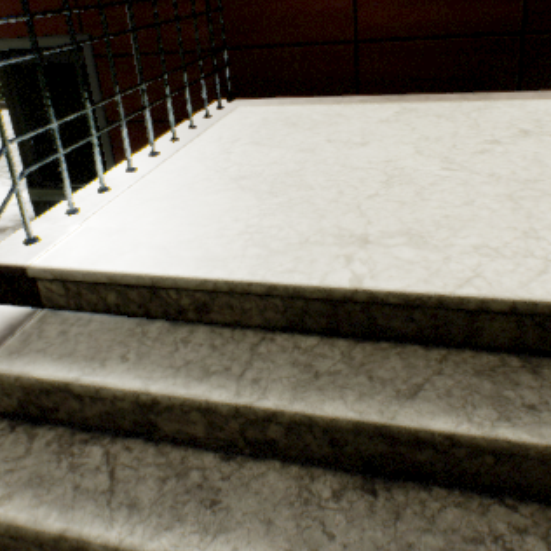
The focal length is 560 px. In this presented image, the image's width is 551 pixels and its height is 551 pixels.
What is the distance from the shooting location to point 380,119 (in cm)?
305

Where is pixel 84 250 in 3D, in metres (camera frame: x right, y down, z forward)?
(-0.65, -0.10, 1.89)

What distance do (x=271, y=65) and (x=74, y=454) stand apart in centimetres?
284

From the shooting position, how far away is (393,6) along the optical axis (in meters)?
3.26

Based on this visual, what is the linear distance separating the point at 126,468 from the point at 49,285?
666 mm

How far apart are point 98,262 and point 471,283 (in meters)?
1.13

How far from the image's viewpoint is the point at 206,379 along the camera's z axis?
1.55m

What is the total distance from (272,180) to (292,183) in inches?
3.9

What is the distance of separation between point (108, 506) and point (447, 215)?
1324 mm

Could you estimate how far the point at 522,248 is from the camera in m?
1.67

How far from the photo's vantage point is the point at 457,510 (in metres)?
1.38

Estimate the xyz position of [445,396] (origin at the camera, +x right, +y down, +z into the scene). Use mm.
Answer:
(413, 280, 1430)

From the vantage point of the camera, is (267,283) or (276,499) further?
(267,283)

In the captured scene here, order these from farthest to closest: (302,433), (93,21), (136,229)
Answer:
(93,21) > (136,229) > (302,433)

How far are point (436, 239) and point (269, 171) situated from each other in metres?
0.93

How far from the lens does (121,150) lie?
428cm

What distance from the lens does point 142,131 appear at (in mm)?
4150

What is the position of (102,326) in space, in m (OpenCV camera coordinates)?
(-0.55, 0.15, 1.81)

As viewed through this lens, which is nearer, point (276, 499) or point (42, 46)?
point (276, 499)

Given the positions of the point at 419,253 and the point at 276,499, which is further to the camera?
the point at 419,253

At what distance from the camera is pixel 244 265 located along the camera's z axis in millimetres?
1710

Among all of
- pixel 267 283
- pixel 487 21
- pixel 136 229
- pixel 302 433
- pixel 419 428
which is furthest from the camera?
pixel 487 21

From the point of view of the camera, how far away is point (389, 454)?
4.75 feet
